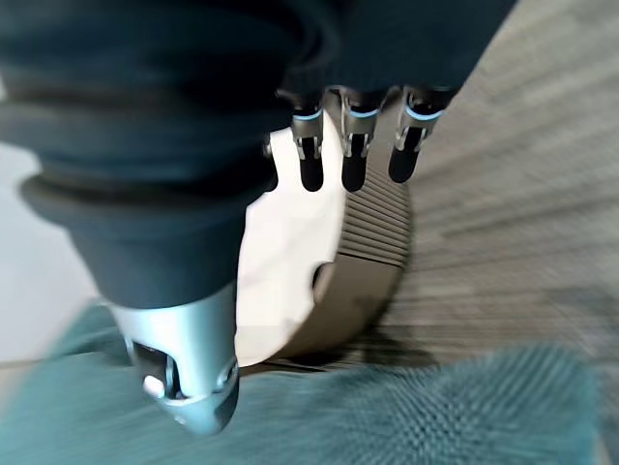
please estimate depth for the spot at (416, 92)
Roughly is fine. Answer: 4 inches
Of the two, the spot at (300, 279) and the spot at (200, 263), which is closest to the camera? Answer: the spot at (200, 263)
Am I right that the spot at (154, 289) is closer to the camera than the spot at (555, 47), or not? Write 1 for yes and 0 for no. Answer: 1
Looking at this photo, what's the depth of the spot at (455, 241)? Roughly is fine. Answer: 23 inches
I'd like the distance from the camera to the spot at (427, 242). Roughly is fine. Answer: 25 inches
